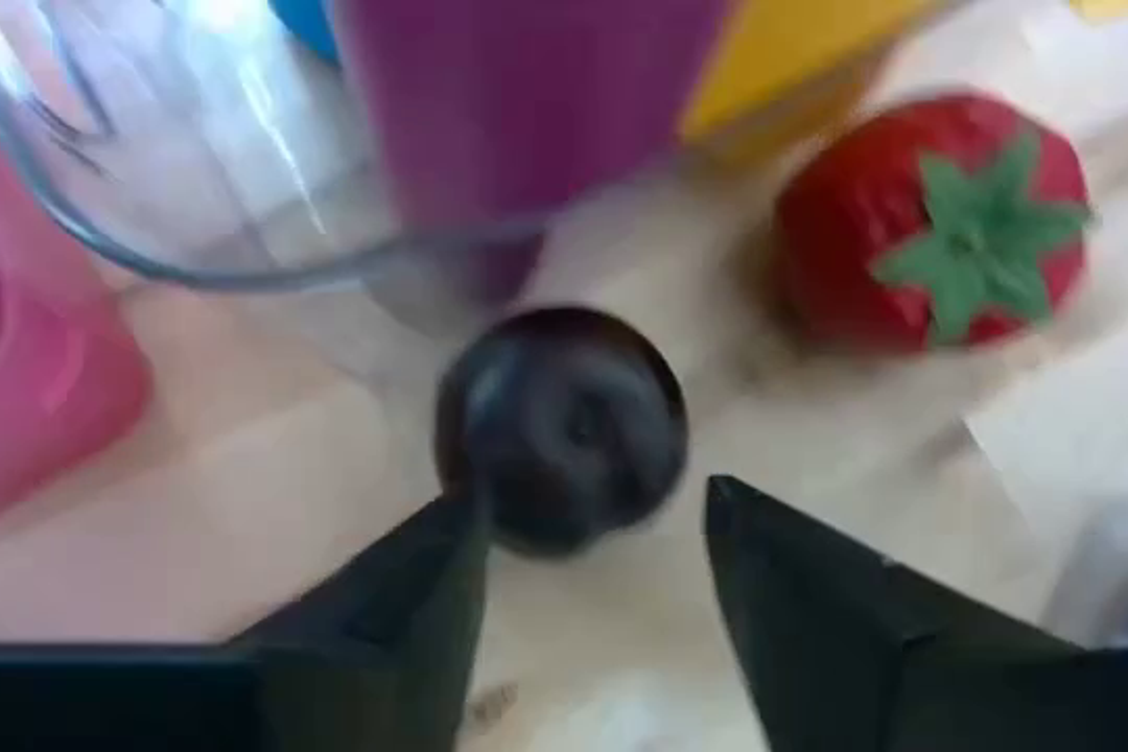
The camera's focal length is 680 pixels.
the dark round fruit at (562, 427) aperture needed:
2.1 inches.
the strawberry at (932, 220) distance from viewpoint:
5.5 inches.
depth order the purple bottle at (517, 105) vs the dark round fruit at (562, 427) - farther:
The dark round fruit.
